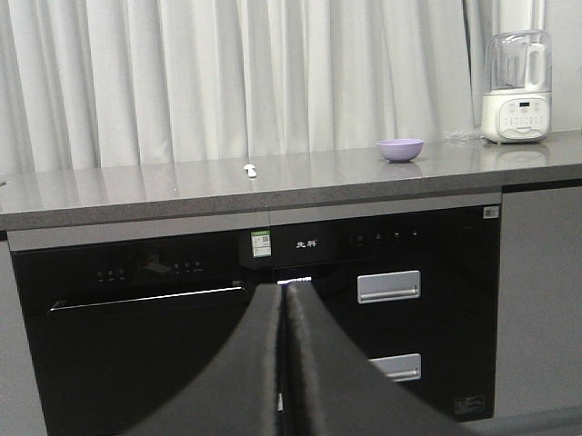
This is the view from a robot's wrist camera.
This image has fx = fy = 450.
If the robot picked up the lavender bowl at (396, 150), it would carry it to the white blender by moving it to the right in the frame.
In this shot, the vertical image direction of the lavender bowl at (396, 150) with respect to the white blender is down.
